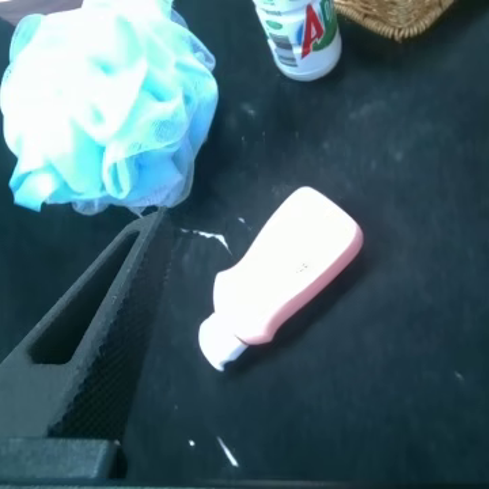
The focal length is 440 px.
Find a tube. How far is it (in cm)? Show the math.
Position in the image: (288, 272)
Edges: (203, 356), (340, 206)
Apparent span = √((340 - 203)² + (356 - 206)²) = 203 px
Real span ≈ 11.8 cm
Depth = focal length · real span / apparent span = 440 · 11.8 / 203 = 25.6 cm
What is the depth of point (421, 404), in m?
0.238
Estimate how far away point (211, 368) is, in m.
0.274
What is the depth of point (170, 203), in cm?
29.9
